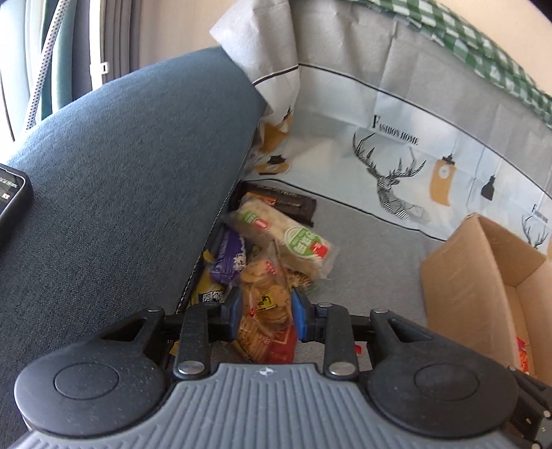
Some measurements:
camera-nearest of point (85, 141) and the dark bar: Point (85, 141).
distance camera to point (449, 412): 3.6 centimetres.
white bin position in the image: Not in view.
